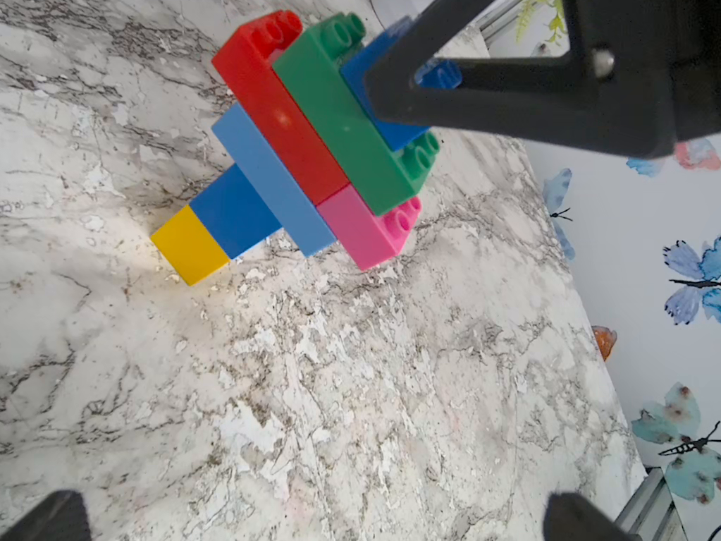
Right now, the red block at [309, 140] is 11 centimetres from the gripper tips.
